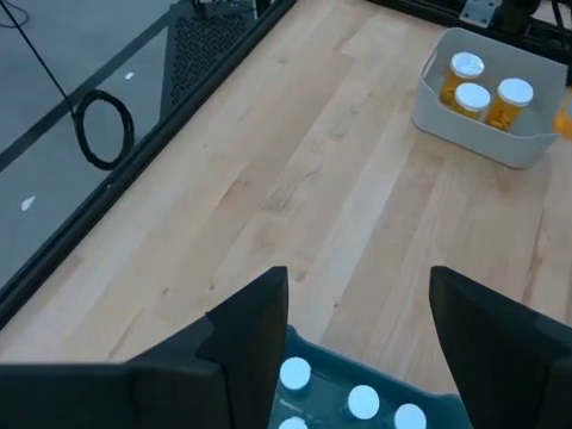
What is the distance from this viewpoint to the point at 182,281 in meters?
0.442

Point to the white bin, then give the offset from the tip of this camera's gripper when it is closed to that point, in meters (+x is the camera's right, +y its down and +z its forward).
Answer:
(479, 113), offset (0.230, -0.151, 0.369)

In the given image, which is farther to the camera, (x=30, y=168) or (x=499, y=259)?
(x=30, y=168)

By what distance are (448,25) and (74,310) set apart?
2.309 ft

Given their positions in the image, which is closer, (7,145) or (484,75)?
(484,75)

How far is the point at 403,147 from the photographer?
0.525m

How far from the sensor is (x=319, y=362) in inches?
14.31

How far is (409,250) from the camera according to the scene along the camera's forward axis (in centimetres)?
44.8

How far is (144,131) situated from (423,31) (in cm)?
128.6

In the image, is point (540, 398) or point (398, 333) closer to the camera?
point (540, 398)

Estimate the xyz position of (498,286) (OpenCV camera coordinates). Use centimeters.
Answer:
(24.6, 8.3, 42.0)

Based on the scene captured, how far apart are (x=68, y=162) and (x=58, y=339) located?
4.429 feet

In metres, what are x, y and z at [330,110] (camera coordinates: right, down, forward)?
(0.066, -0.152, 0.562)

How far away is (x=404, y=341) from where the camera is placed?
396 mm

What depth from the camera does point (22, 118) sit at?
1700mm

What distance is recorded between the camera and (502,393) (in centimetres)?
6.7

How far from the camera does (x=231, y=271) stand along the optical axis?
44.5 centimetres

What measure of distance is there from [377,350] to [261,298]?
348 mm
